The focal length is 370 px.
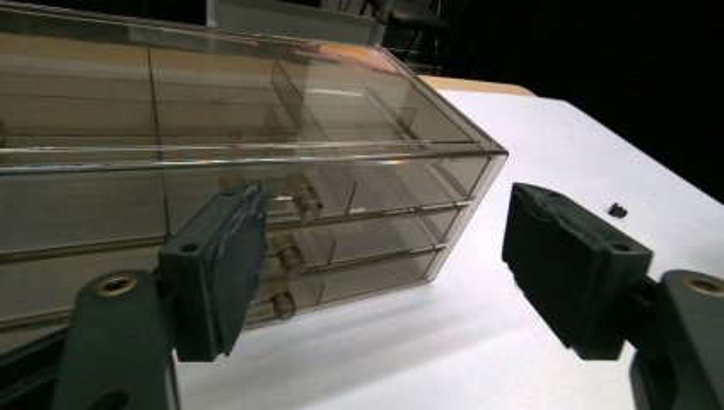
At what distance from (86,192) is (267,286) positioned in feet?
0.283

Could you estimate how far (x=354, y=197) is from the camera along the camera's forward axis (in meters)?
0.160

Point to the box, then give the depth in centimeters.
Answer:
[256,171], 13.1 centimeters

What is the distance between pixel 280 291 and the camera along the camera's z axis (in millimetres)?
182

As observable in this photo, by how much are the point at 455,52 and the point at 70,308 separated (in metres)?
1.749

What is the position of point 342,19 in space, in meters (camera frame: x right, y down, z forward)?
(-0.073, -0.693, 1.377)

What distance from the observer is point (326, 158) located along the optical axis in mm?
141

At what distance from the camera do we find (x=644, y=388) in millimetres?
65

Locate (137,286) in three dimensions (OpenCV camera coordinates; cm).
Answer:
(-4.1, 1.5, 6.6)

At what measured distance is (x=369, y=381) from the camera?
184mm

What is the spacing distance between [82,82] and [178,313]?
0.196 m

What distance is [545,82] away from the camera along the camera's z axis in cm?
127.0

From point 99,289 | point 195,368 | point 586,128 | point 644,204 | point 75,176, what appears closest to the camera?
point 99,289

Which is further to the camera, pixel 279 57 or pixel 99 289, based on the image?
pixel 279 57

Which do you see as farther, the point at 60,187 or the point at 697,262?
the point at 697,262

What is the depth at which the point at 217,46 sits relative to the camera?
214mm

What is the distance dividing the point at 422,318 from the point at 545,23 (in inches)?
53.69

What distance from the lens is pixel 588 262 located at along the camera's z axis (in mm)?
74
